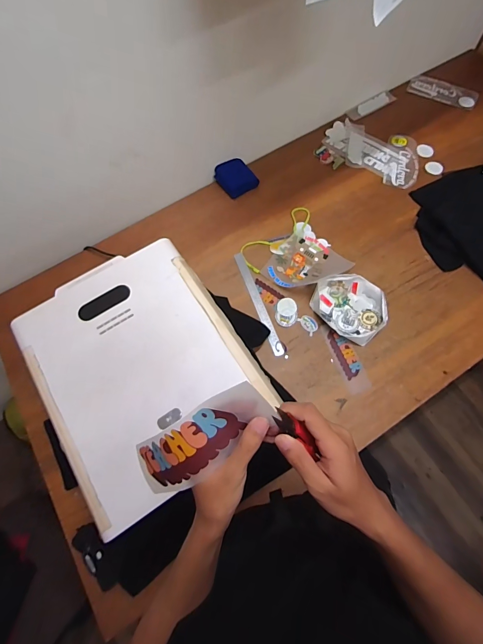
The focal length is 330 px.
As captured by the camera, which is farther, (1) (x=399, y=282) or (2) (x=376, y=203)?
(2) (x=376, y=203)

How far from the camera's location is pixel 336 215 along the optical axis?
102.9 centimetres

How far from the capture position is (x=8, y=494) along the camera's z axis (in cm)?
139.9

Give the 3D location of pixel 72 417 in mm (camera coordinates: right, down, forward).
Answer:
(-334, 188, 640)

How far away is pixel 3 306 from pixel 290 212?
0.907 metres

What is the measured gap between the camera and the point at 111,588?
65.3 centimetres

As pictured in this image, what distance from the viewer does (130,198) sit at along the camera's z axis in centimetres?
100.4

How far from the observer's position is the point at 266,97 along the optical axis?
1.008 meters

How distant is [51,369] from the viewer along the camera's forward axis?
672 millimetres

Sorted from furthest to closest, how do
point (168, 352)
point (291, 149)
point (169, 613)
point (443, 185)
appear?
point (291, 149)
point (443, 185)
point (168, 352)
point (169, 613)

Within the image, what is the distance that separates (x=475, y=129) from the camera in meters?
1.134

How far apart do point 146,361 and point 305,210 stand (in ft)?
2.244

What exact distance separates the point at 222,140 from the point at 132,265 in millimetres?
553

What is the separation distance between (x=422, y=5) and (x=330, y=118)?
427mm

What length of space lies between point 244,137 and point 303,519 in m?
1.064

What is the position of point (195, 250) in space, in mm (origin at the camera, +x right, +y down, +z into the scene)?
(-143, -220, 1000)

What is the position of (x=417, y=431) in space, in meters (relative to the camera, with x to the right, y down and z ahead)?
(0.828, 0.515, 1.525)

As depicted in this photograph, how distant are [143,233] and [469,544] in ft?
5.805

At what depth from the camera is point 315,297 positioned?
2.853 ft

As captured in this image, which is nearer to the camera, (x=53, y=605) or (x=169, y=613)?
(x=169, y=613)

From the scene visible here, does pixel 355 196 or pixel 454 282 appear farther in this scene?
pixel 355 196

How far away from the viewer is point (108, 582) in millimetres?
656

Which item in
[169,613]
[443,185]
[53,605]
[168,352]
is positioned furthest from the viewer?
[443,185]
